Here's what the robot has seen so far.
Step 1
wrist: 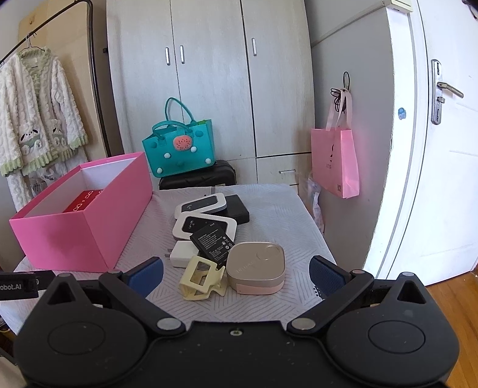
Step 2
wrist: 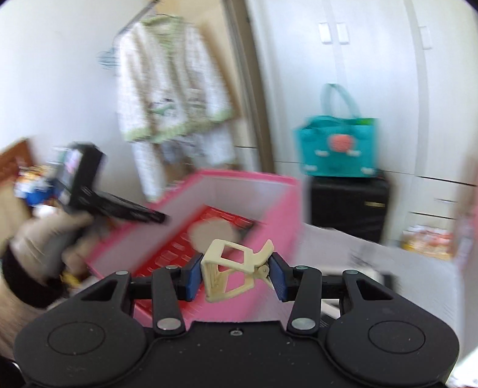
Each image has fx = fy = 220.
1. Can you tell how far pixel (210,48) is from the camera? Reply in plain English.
Close to 1.104 m.
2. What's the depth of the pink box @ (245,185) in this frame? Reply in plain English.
Close to 0.416 m.
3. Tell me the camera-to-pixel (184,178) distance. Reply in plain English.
It's about 1.667 m away.
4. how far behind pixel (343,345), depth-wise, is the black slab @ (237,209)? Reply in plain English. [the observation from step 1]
The black slab @ (237,209) is 0.364 m farther back.
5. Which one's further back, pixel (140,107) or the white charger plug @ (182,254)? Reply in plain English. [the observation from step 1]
Probably pixel (140,107).
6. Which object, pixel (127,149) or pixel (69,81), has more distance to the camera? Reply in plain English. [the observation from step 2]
My answer is pixel (127,149).
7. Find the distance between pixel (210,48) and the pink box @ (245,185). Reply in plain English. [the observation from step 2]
About 1.085 m apart.
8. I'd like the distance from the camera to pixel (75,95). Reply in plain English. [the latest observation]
It's 1.084 m away.
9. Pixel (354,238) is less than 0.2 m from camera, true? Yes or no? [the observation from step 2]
No
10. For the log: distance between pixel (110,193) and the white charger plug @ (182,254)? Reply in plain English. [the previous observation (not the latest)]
Around 0.152 m, point to point.
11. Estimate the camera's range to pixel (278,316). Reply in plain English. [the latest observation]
Roughly 0.260 m.
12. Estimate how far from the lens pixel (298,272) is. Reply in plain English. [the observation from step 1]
Somewhere near 0.277 m.
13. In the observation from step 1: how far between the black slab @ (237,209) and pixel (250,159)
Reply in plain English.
It's about 0.859 m.
